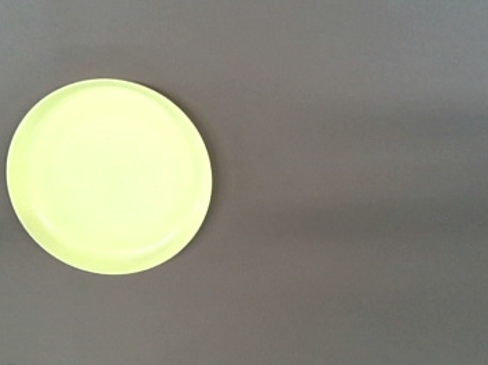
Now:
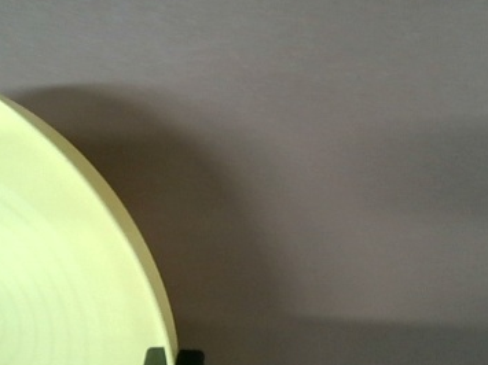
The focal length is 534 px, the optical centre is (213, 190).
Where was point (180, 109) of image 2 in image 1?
[135, 34]
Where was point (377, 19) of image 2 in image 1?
[215, 1]
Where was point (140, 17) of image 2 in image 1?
out of view
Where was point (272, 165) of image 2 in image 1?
[175, 59]
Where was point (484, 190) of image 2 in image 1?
[254, 68]
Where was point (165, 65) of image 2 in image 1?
[129, 15]
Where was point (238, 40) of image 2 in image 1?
[160, 6]
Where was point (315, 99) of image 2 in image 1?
[191, 32]
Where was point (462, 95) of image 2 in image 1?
[246, 32]
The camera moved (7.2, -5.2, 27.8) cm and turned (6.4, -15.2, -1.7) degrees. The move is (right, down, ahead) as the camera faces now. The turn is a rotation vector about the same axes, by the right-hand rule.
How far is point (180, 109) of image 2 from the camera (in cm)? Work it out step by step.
In image 1: (135, 34)
Lens distortion: small
Without the rotation = (135, 34) rotated by (-6.4, 15.2, 1.7) degrees = (281, 97)
Parallax in x = 281 - 180 = 101 px
Pixels from centre = 281 - 213 = 68 px
Depth = (focal length × move right - pixels from centre × move ahead) / parallax = (534 × 7.2 - 68 × 27.8) / 101 = (3844.8 - 1890.4) / 101 = 1954.4 / 101 = 19.4 cm
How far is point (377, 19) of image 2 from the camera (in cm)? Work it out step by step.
In image 1: (215, 1)
Lens distortion: small
Without the rotation = (215, 1) rotated by (-6.4, 15.2, 1.7) degrees = (363, 63)
Parallax in y = 63 - 19 = 44 px
Pixels from centre = 63 - 190 = -127 px
Depth = (focal length × move down - pixels from centre × move ahead) / parallax = (534 × (-5.2) - (-127) × 27.8) / 44 = (-2776.8 - (-3530.6)) / 44 = 753.8 / 44 = 17.1 cm
